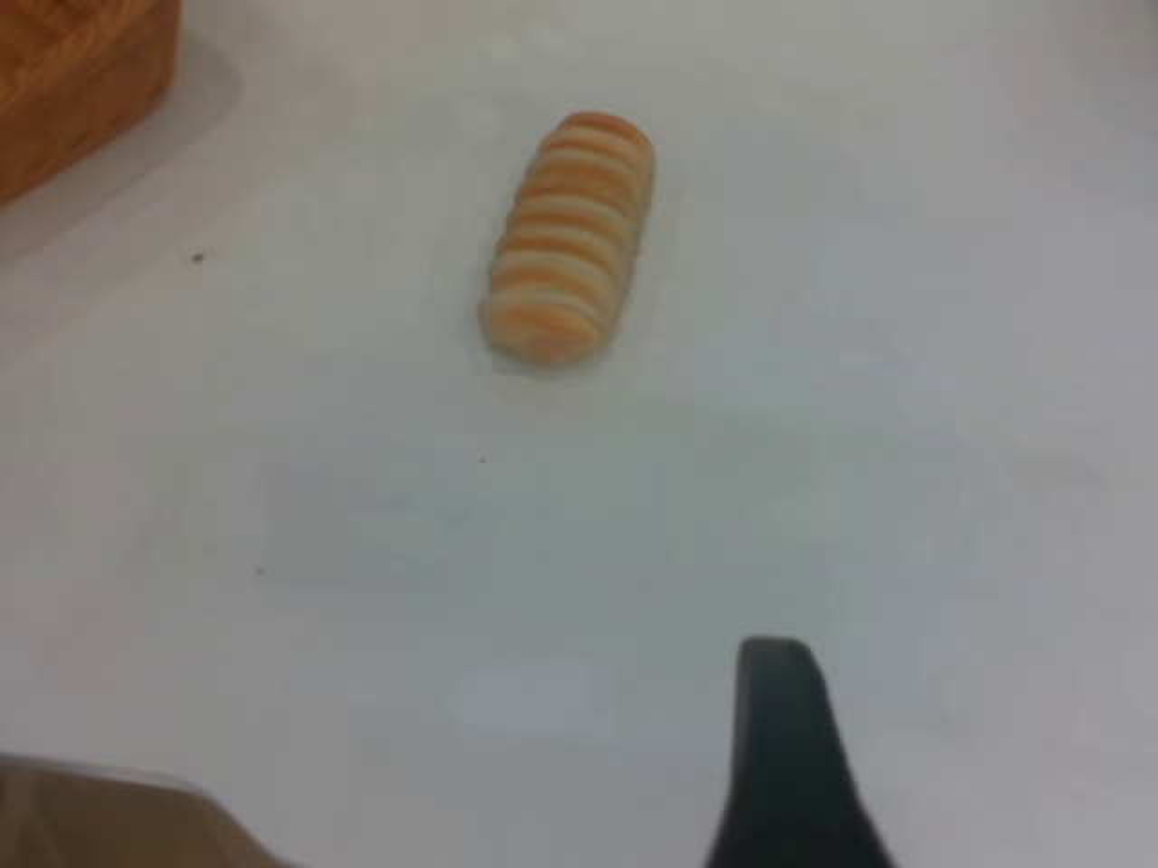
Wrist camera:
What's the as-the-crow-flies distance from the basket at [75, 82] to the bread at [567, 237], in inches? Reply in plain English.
Somewhere around 9.1 inches.
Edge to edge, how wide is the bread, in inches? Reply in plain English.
Somewhere near 2.5 inches.
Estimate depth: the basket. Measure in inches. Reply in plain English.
The camera is 19.6 inches from the basket.
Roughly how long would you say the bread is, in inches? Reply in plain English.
Roughly 5.0 inches.
